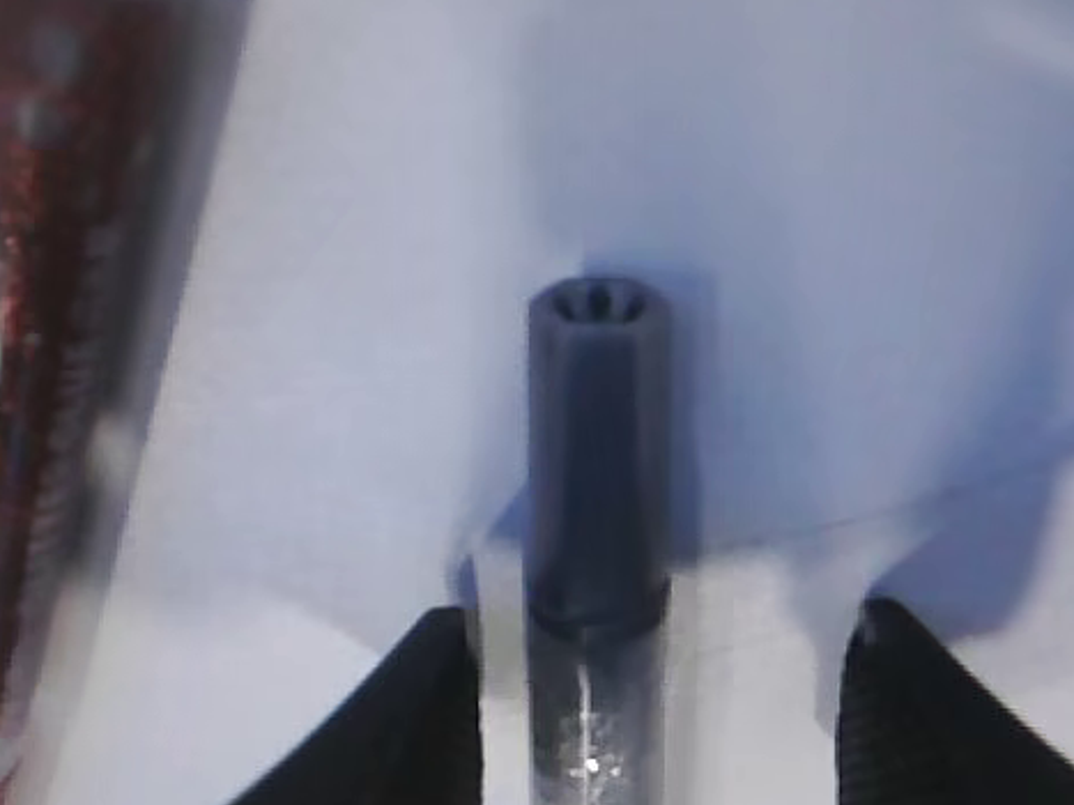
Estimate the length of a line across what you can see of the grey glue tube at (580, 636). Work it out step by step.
Physical span ≈ 1.3 cm
Edges: (528, 636), (659, 638)
Span in the image = √((659 − 528)² + (638 − 636)²) = 131 px
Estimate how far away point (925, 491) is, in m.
0.109
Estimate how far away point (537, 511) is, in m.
0.102
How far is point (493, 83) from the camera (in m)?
0.093
